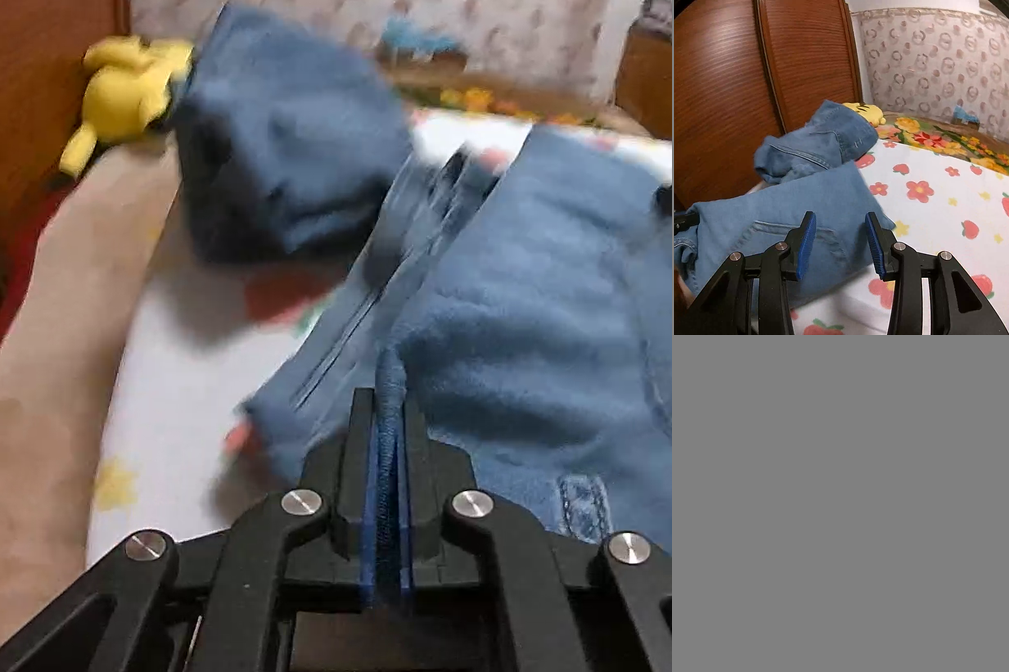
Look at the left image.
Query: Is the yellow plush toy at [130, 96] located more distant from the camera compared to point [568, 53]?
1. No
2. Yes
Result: 1
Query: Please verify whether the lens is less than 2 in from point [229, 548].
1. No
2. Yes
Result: 1
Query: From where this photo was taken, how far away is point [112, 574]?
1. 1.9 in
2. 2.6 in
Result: 2
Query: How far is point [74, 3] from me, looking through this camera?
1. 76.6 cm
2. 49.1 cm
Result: 1
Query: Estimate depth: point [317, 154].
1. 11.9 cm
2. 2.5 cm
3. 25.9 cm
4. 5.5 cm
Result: 3
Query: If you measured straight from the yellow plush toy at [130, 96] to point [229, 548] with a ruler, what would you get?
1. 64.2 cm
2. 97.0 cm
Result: 2
